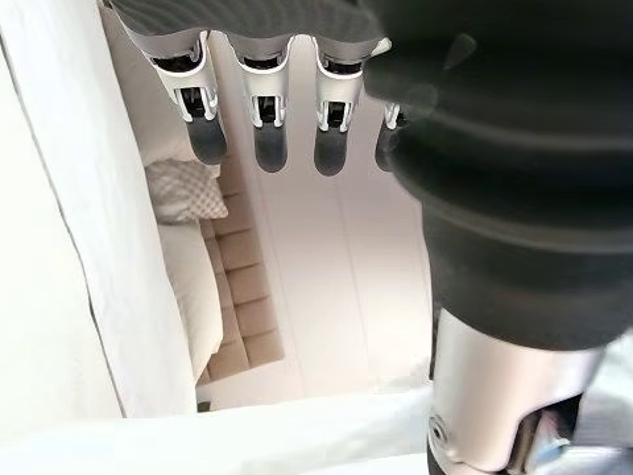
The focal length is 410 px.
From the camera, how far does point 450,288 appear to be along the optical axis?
0.071 metres

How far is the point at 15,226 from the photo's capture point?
616mm

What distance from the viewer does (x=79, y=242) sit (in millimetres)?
801

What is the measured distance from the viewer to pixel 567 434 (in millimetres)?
78

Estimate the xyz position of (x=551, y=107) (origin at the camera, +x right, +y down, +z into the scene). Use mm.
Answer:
(27, -15, 49)

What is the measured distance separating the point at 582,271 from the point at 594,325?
1.1 cm

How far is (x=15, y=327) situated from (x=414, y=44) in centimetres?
70.3

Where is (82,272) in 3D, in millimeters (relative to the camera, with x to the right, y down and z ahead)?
(-472, 70, 793)

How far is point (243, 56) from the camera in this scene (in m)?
0.138

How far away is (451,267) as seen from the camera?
6.9 centimetres

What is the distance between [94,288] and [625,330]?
0.923 m

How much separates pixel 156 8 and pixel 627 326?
0.103m

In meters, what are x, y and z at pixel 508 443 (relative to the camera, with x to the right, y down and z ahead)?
(0.035, 0.039, 0.078)

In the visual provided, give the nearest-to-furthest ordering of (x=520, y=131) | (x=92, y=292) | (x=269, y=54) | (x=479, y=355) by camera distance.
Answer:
(x=520, y=131) → (x=479, y=355) → (x=269, y=54) → (x=92, y=292)

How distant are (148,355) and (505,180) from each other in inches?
44.50

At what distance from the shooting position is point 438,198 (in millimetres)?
63

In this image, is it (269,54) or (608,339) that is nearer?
(608,339)

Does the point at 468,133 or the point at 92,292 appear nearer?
the point at 468,133

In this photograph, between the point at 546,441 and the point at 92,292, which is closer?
the point at 546,441

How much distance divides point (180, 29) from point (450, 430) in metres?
0.104

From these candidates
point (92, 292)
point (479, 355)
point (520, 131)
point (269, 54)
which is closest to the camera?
point (520, 131)

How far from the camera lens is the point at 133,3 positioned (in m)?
0.083

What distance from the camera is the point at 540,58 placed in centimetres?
4.9
